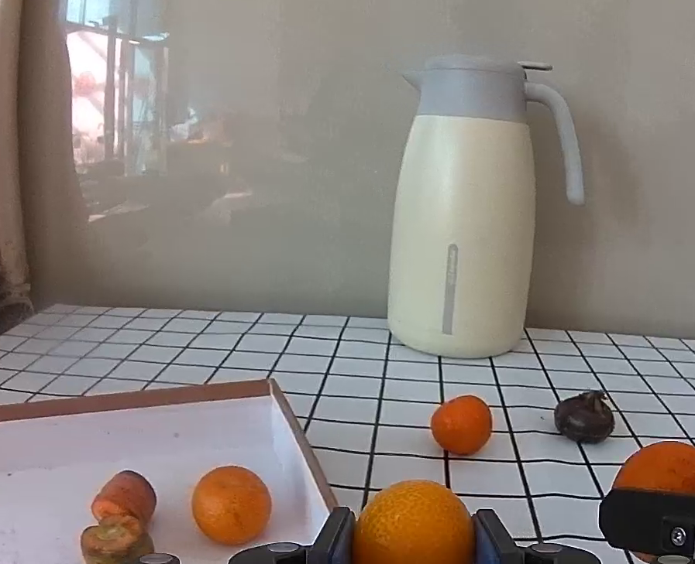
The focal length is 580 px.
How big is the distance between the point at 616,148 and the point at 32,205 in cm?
72.5

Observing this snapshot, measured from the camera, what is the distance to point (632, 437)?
0.38 meters

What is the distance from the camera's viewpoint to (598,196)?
60.4cm

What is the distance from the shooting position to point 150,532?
271mm

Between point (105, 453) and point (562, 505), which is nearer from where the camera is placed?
point (562, 505)

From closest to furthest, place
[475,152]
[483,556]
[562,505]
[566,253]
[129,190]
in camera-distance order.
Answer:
[483,556] < [562,505] < [475,152] < [566,253] < [129,190]

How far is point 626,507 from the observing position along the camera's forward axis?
0.15 m

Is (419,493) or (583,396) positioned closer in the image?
(419,493)

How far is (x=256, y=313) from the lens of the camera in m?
0.64

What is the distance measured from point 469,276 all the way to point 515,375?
0.315 feet

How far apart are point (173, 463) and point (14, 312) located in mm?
499

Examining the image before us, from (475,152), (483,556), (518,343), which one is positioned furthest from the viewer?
(518,343)

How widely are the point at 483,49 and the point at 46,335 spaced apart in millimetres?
561

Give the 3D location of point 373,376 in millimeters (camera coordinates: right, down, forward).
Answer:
(21, 79, 484)

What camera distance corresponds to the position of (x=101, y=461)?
12.97 inches

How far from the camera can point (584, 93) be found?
582 mm

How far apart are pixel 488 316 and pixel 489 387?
75mm

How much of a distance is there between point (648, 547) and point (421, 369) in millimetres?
361

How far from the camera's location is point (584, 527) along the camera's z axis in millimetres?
281

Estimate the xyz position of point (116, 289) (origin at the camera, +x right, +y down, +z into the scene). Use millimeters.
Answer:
(-296, 1, 706)

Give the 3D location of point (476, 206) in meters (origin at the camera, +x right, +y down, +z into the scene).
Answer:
(0.109, -0.067, 0.490)

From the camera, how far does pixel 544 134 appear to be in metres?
0.59

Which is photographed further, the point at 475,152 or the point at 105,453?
the point at 475,152
